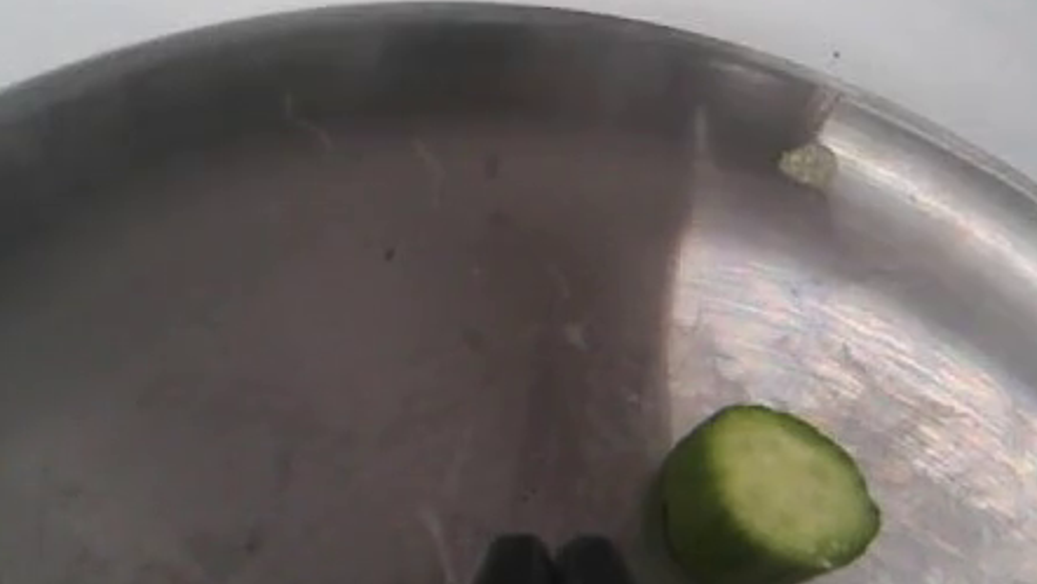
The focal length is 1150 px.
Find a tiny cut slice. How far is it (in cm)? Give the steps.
Location: (766, 496)
Edges: (719, 412), (799, 582)
Size in the image = √((799 − 719)² + (582 − 412)²) = 188 px
Actual size ≈ 2.1 cm
Depth = focal length × actual size / size in the image = 1150 × 2.1 / 188 = 12.8 cm
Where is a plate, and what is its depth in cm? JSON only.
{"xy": [263, 399], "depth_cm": 12.6}
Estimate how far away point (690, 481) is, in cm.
13.0
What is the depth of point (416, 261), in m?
0.142
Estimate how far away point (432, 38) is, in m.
0.151
